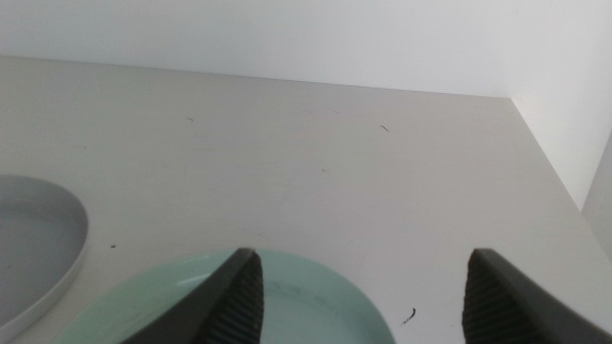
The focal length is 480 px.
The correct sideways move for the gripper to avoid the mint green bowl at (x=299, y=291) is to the right.
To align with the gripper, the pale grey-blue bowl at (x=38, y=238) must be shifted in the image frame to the right.
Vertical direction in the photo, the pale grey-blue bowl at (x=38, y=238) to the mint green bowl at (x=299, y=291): down.
